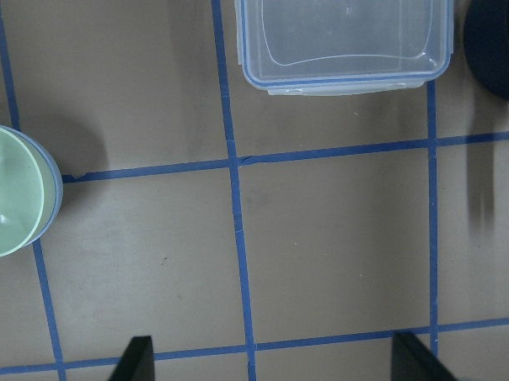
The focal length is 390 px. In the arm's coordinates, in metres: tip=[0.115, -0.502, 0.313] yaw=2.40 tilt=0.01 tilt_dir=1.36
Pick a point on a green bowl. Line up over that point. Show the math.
Green bowl: at (13, 188)
Where the gripper would land: (250, 222)
Offset right in the image: about -0.275 m
Offset up in the image: about 0.048 m
Image right, in the arm's axes = (cos(yaw), sin(yaw)) = (cos(2.40), sin(2.40)) = (-0.737, 0.675)
Image up, in the arm's axes = (-sin(yaw), cos(yaw)) = (-0.675, -0.737)
Move = offset right * image right + offset up * image up = -0.275 * (-0.737, 0.675) + 0.048 * (-0.675, -0.737) = (0.170, -0.221) m
New position = tip + move = (0.115, -0.502) + (0.170, -0.221) = (0.285, -0.723) m
Length of the move = sqrt(0.170^2 + (-0.221)^2) = 0.279 m
Already lined up (within 0.02 m)? 0.279 >= 0.02, so no
